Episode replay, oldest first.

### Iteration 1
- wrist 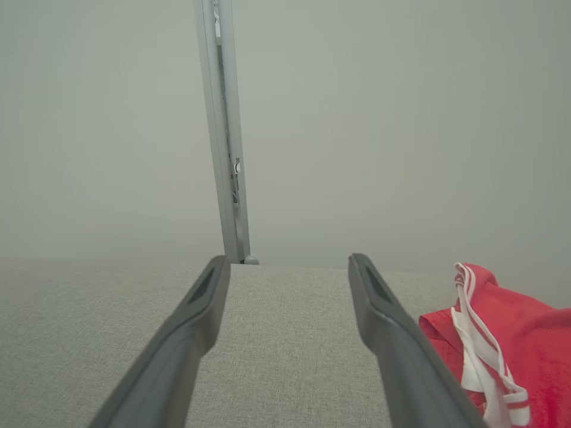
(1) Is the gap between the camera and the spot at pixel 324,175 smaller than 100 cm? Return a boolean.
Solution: true

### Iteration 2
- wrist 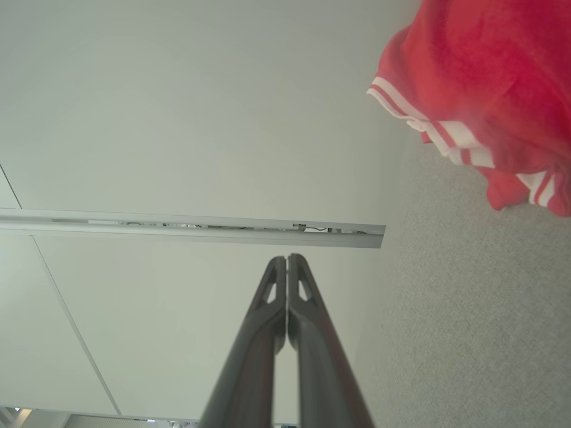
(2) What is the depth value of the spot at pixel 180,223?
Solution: 66.8 cm
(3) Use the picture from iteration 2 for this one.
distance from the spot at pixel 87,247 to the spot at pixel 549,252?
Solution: 83.5 cm
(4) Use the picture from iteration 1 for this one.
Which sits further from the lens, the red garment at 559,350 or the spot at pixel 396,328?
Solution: the red garment at 559,350
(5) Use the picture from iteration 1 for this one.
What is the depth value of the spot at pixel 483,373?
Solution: 19.8 cm
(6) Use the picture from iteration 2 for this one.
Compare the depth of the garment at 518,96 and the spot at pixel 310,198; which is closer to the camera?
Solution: the garment at 518,96
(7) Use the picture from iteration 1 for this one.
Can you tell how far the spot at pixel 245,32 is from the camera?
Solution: 58.0 cm
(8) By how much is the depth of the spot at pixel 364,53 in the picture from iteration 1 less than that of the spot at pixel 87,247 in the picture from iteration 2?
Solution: 13.8 cm
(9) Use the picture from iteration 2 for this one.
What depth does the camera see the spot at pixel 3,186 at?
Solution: 61.3 cm
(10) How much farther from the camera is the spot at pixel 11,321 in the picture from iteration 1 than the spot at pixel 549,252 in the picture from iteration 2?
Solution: 18.7 cm
